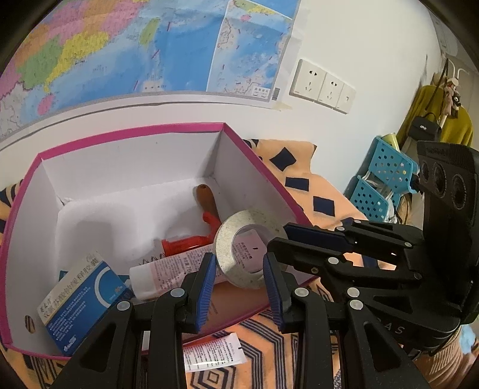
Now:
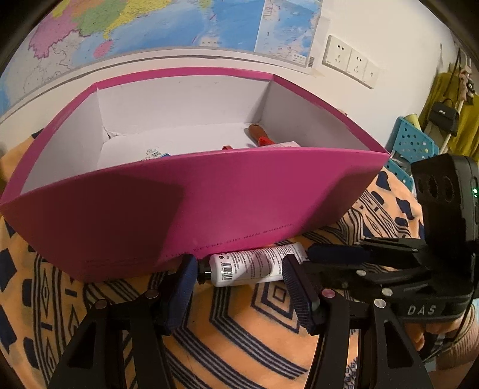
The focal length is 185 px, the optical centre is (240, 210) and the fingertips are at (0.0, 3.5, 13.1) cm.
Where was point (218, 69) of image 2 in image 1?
[158, 127]
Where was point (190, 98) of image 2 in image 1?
[133, 161]
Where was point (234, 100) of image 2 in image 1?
[182, 157]
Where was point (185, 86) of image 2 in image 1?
[126, 150]
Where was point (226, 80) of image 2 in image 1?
[169, 138]
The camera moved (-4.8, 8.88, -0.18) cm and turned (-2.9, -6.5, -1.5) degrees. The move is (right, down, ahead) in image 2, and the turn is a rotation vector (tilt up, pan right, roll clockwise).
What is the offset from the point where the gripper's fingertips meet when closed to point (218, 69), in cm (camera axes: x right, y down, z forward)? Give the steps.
In image 1: (158, 127)
Lens distortion: too large to triangulate
Depth by eye ≈ 21.8 cm
Right of the camera ≈ -3.4 cm
Down from the camera ≈ -21.3 cm
From the fingertips = (right, down, depth) − fingertips = (-3.4, -21.3, 21.8) − (0.0, 3.5, 13.1) = (-3.4, -24.8, 8.7) cm
Would the fingertips close on that exact spot? no
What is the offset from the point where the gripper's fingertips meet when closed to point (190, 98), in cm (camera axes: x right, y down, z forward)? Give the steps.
In image 1: (133, 161)
Lens distortion: too large to triangulate
Depth by eye ≈ 24.2 cm
Right of the camera ≈ -7.8 cm
Down from the camera ≈ -17.4 cm
From the fingertips = (right, down, depth) − fingertips = (-7.8, -17.4, 24.2) − (0.0, 3.5, 13.1) = (-7.8, -20.9, 11.1) cm
Would the fingertips close on that exact spot? no
